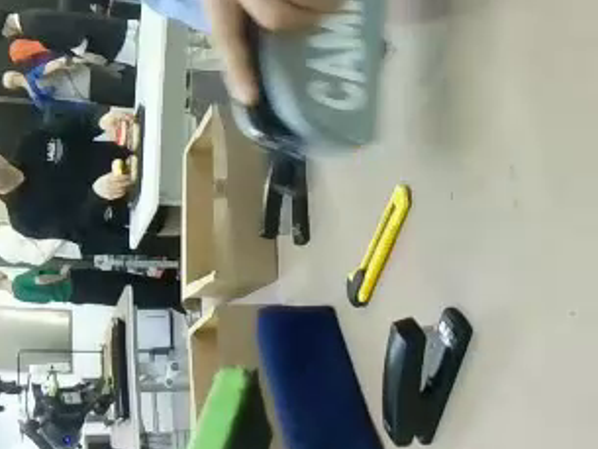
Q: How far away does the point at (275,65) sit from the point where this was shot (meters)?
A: 0.490 m
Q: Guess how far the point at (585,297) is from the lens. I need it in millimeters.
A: 389 mm
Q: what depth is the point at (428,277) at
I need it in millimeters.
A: 558 mm
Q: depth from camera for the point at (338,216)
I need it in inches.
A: 29.2 in
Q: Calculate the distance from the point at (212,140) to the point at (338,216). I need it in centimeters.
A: 36.4 cm
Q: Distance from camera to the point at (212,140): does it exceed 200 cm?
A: No
